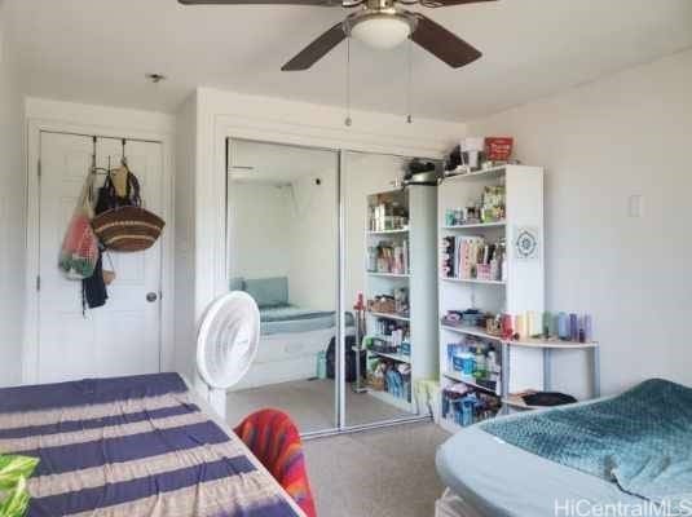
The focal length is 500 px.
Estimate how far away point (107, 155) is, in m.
3.566
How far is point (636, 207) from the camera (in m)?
2.791
